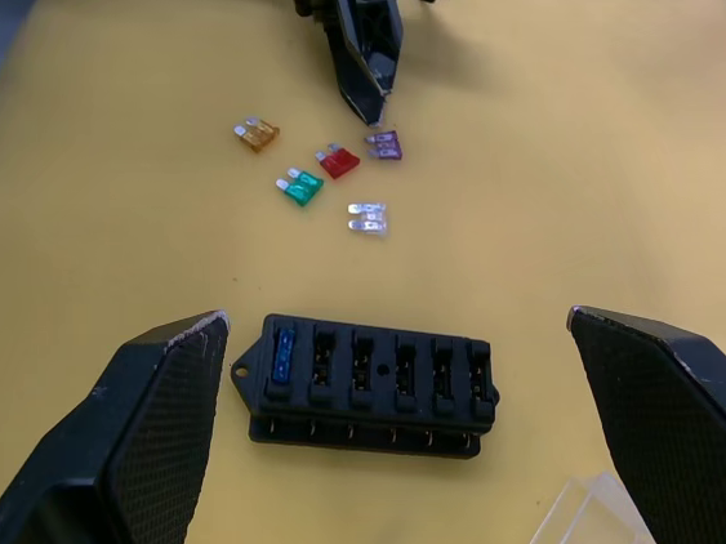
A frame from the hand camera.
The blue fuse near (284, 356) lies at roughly 183 mm from the camera.
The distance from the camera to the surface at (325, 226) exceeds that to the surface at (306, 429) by 55 mm.
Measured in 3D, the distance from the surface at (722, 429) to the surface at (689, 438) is 7 mm.
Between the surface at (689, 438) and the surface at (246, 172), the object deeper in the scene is the surface at (246, 172).
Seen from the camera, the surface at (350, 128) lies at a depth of 277 mm.
